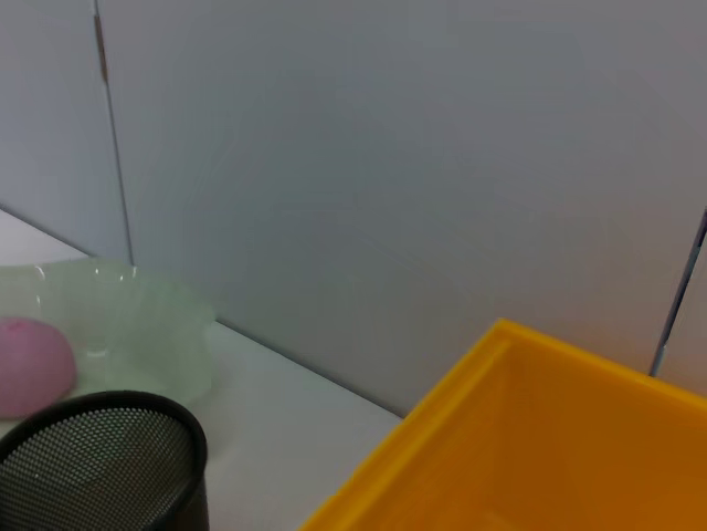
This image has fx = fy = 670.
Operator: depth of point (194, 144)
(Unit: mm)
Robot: About 454 millimeters.
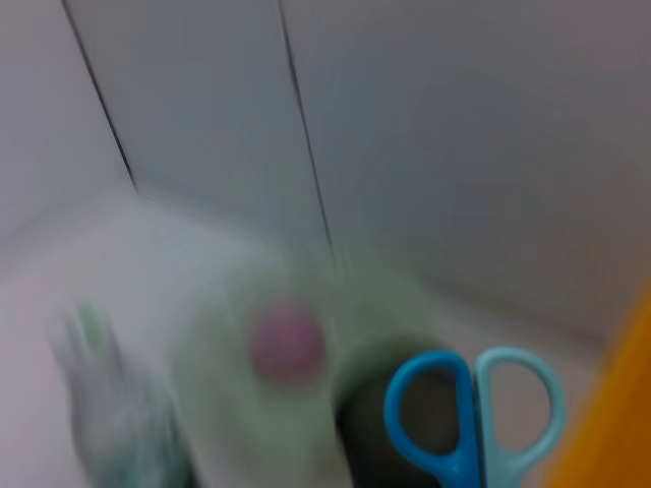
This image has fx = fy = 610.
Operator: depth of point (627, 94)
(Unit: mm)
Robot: About 386 millimeters.
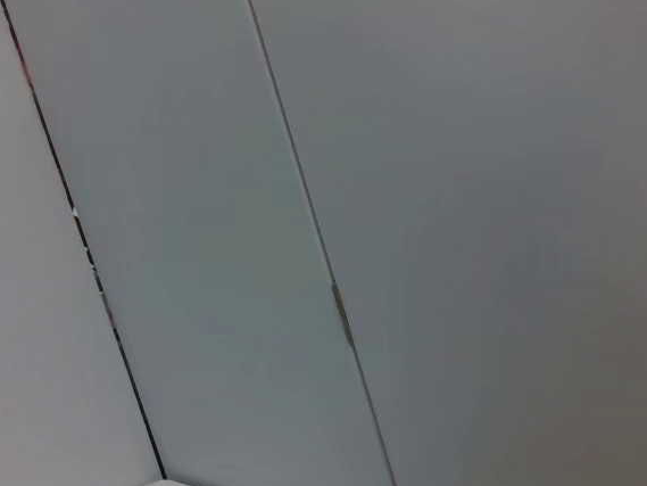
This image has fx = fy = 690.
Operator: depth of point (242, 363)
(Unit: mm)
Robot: About 611 millimeters.
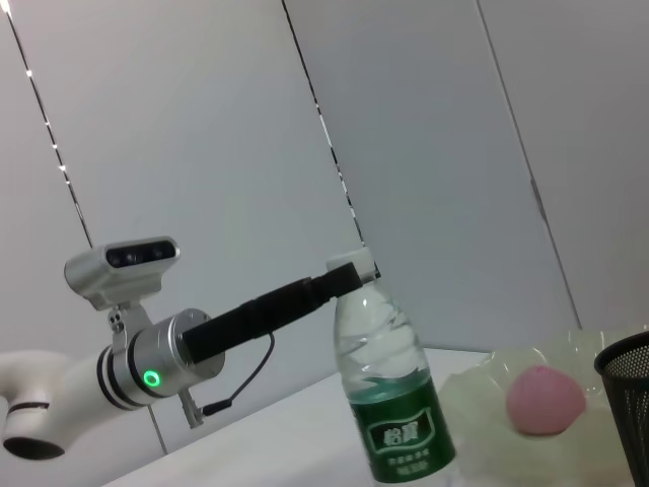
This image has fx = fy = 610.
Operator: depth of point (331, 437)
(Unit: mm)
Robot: About 719 millimeters.
